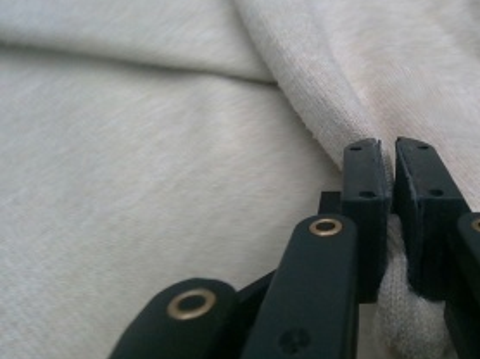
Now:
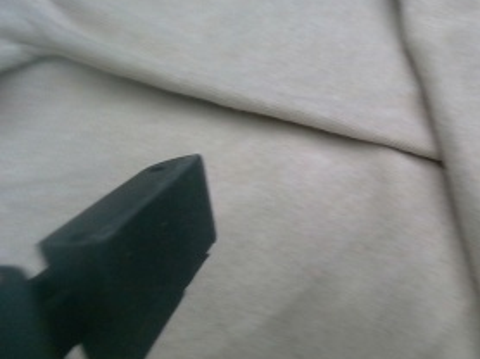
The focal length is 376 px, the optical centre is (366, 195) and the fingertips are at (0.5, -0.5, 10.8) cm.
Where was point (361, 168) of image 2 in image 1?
[178, 100]
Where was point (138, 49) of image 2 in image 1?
out of view
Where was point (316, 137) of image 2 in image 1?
[124, 70]
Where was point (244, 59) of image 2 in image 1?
out of view
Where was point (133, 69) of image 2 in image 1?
out of view
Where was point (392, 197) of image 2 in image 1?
[213, 128]
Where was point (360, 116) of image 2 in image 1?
[170, 41]
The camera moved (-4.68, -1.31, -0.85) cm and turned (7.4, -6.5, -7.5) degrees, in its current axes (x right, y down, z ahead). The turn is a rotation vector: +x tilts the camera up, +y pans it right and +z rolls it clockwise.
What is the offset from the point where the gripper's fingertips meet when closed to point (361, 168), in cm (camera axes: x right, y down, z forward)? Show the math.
Match in image 1: (178, 100)
Lens distortion: small
With the camera's turn undone = (178, 100) rotated by (-7.4, 6.5, 7.5) degrees = (242, 134)
Shift in x = 242 − 361 = -119 px
Pixels from centre = 242 − 366 = -124 px
Depth = (focal length × move right − pixels from centre × move ahead) ÷ shift = (376 × (-4.68) − (-124) × (-0.85)) ÷ (-119) = (-1759.68 − 105.4) ÷ (-119) = -1865.08 ÷ (-119) = 15.7 cm
Right of the camera = (x − centre x) × depth ÷ focal length = (361 − 366) × 15.7 ÷ 376 = -0.2 cm
Down from the camera = (y − centre y) × depth ÷ focal length = (168 − 195) × 15.7 ÷ 376 = -1.1 cm
Offset = (right, down, depth) − fingertips = (-0.2, -1.1, 15.7) − (0.5, -0.5, 10.8) = (-0.7, -0.6, 4.9) cm
Between the fingers? no
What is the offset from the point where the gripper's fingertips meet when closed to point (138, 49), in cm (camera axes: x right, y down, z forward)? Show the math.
Match in image 1: out of view, so can't triangulate
Depth by eye ≈ 16.5 cm
Right of the camera = (x − centre x) × depth ÷ focal length = (138 − 366) × 16.5 ÷ 376 = -10.0 cm
Down from the camera = (y − centre y) × depth ÷ focal length = (49 − 195) × 16.5 ÷ 376 = -6.4 cm
Offset = (right, down, depth) − fingertips = (-10.0, -6.4, 16.5) − (0.5, -0.5, 10.8) = (-10.5, -5.9, 5.7) cm
Between the fingers? no
